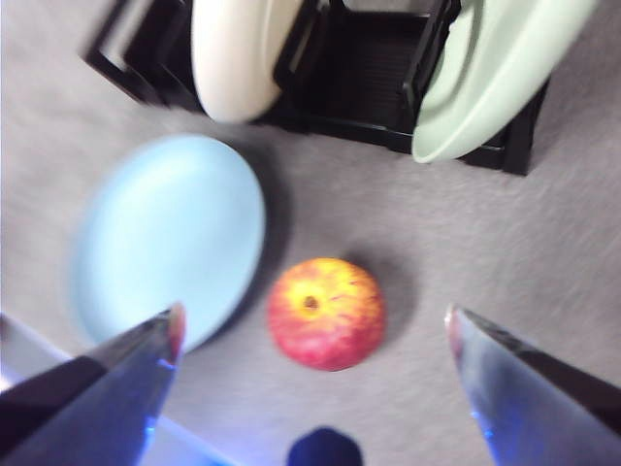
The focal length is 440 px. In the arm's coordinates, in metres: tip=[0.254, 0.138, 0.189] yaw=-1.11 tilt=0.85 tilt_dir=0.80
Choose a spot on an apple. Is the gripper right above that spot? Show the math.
Apple: at (324, 303)
Going straight down, the gripper lands at: (411, 375)
Offset right in the image ≈ -0.038 m
Offset up in the image ≈ 0.034 m
Image right, in the arm's axes = (cos(yaw), sin(yaw)) = (cos(-1.11), sin(-1.11)) = (0.445, -0.896)
Image up, in the arm's axes = (-sin(yaw), cos(yaw)) = (0.896, 0.445)
Move = offset right × image right + offset up × image up = -0.038 × (0.445, -0.896) + 0.034 × (0.896, 0.445) = (0.014, 0.049) m
Target = tip + move = (0.254, 0.138) + (0.014, 0.049) = (0.268, 0.187) m
Length of the move = √(0.014² + 0.049²) = 0.051 m
Lined up (within 0.02 m)? 0.051 ≥ 0.02, so no
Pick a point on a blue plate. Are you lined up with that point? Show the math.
Blue plate: at (173, 230)
Going straight down, the gripper lands at: (411, 375)
Offset right in the image ≈ -0.204 m
Offset up in the image ≈ 0.129 m
Image right, in the arm's axes = (cos(yaw), sin(yaw)) = (cos(-1.11), sin(-1.11)) = (0.445, -0.896)
Image up, in the arm's axes = (-sin(yaw), cos(yaw)) = (0.896, 0.445)
Move = offset right × image right + offset up × image up = -0.204 × (0.445, -0.896) + 0.129 × (0.896, 0.445) = (0.025, 0.240) m
Target = tip + move = (0.254, 0.138) + (0.025, 0.240) = (0.279, 0.378) m
Length of the move = √(0.025² + 0.240²) = 0.241 m
Lined up (within 0.02 m)? 0.241 ≥ 0.02, so no
